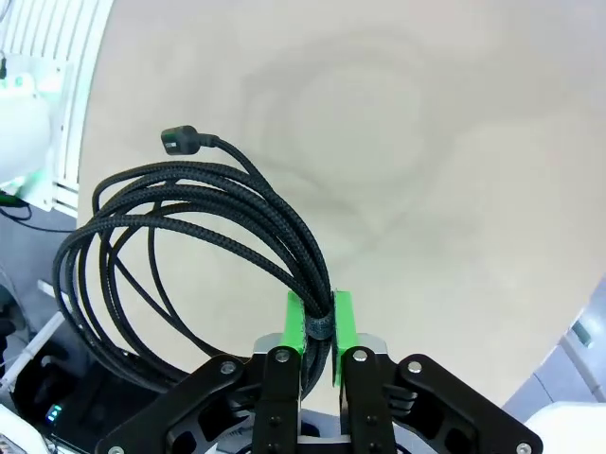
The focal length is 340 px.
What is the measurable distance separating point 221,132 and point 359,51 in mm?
128

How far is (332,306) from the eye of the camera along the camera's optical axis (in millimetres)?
138

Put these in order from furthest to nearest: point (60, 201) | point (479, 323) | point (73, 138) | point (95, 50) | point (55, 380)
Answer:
1. point (55, 380)
2. point (60, 201)
3. point (73, 138)
4. point (95, 50)
5. point (479, 323)

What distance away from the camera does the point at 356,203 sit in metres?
0.288

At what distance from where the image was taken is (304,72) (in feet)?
0.805

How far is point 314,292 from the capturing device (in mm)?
136

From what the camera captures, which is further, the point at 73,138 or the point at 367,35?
the point at 73,138

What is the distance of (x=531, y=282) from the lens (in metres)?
0.313

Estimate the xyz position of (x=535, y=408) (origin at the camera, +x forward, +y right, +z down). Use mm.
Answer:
(1544, 1377, 1041)

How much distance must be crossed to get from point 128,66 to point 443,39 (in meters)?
0.262

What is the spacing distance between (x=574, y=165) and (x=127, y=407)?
150.5 cm

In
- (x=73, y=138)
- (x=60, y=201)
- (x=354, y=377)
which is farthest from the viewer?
(x=60, y=201)

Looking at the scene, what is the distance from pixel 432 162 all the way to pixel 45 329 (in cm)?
174.4

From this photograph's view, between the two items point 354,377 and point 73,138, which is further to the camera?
point 73,138

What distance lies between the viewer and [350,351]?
10.5cm

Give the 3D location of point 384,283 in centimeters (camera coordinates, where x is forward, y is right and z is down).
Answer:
(32.0, 7.5, 4.6)

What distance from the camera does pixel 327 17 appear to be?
226 millimetres

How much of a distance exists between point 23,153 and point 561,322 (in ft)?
2.485

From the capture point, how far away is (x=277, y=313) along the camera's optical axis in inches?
13.39

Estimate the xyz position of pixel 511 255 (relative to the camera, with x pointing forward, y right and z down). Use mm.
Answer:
(301, 206, 21)

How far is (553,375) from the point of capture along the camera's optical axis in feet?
4.804

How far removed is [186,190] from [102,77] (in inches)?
8.66
